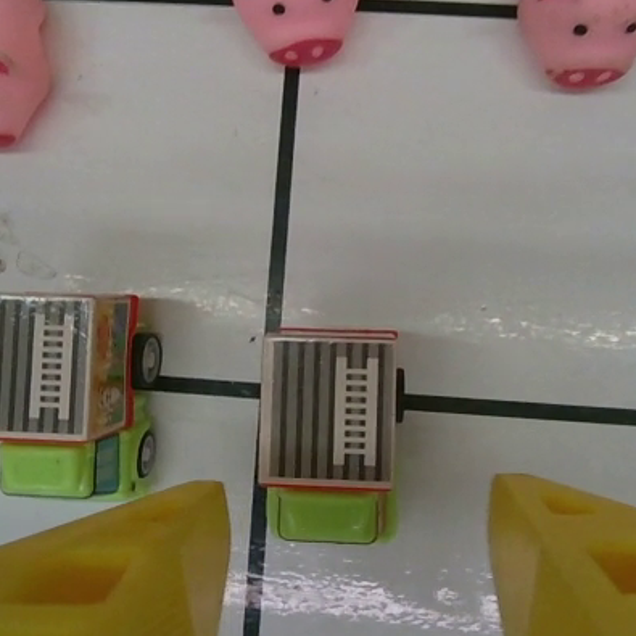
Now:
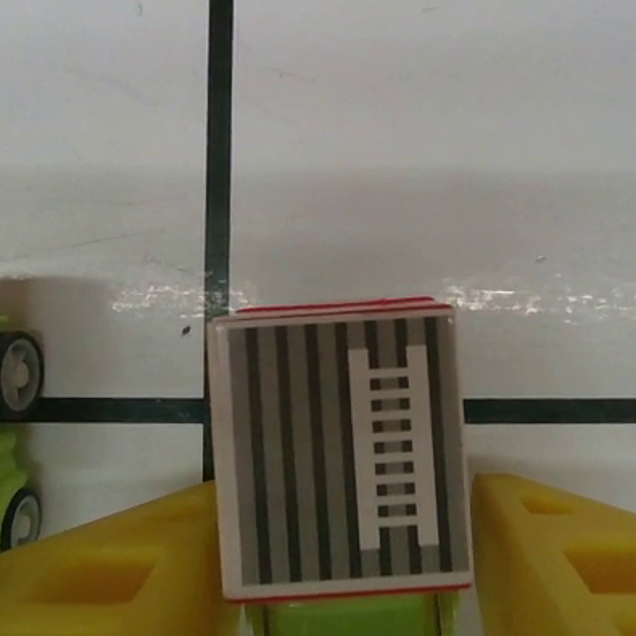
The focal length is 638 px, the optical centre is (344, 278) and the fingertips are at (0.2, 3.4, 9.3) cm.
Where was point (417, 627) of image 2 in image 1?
[364, 516]
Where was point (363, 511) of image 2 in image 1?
[336, 444]
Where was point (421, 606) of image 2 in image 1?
[367, 504]
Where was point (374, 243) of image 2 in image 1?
[375, 292]
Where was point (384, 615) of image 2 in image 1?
[345, 508]
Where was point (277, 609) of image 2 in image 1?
[285, 498]
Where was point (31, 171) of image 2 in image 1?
[162, 232]
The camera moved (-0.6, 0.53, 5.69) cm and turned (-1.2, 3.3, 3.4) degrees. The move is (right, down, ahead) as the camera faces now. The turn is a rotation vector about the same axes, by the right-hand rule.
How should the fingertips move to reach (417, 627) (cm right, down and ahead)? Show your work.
Match in image 1: (364, 516)
Lens distortion: small
Without the rotation = (364, 516) rotated by (1.2, -3.3, -3.4) degrees = (341, 500)
Shift in y = 500 − 627 = -127 px
Pixels from centre = 500 − 278 = 222 px
Depth = (focal length × move down − pixels from centre × move ahead) ÷ shift = (638 × 0.53 − 222 × 5.69) ÷ (-127) = (338.14 − 1263.18) ÷ (-127) = -925.04 ÷ (-127) = 7.3 cm
Right of the camera = (x − centre x) × depth ÷ focal length = (417 − 344) × 7.3 ÷ 638 = 0.8 cm
Down from the camera = (y − centre y) × depth ÷ focal length = (627 − 278) × 7.3 ÷ 638 = 4.0 cm
From the fingertips = (right, down, depth) − fingertips = (0.8, 4.0, 7.3) − (0.2, 3.4, 9.3) = (0.6, 0.6, -2.0) cm
Is that point where the fingertips would close? yes
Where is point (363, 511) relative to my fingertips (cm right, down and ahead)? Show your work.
Match in image 1: (336, 444)
Lens distortion: small
Without the rotation = (336, 444) rotated by (1.2, -3.3, -3.4) degrees = (309, 431)
Shift in y = 431 − 511 = -80 px
Pixels from centre = 431 − 278 = 153 px
Depth = (focal length × move down − pixels from centre × move ahead) ÷ shift = (638 × 0.53 − 153 × 5.69) ÷ (-80) = (338.14 − 870.57) ÷ (-80) = -532.43 ÷ (-80) = 6.7 cm
Right of the camera = (x − centre x) × depth ÷ focal length = (363 − 344) × 6.7 ÷ 638 = 0.2 cm
Down from the camera = (y − centre y) × depth ÷ focal length = (511 − 278) × 6.7 ÷ 638 = 2.4 cm
From the fingertips = (right, down, depth) − fingertips = (0.2, 2.4, 6.7) − (0.2, 3.4, 9.3) = (0.0, -1.0, -2.6) cm
Is that point where the fingertips would close? no
